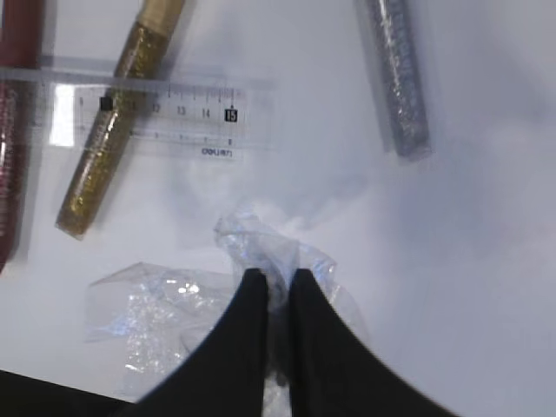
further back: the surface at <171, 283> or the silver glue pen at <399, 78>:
surface at <171, 283>
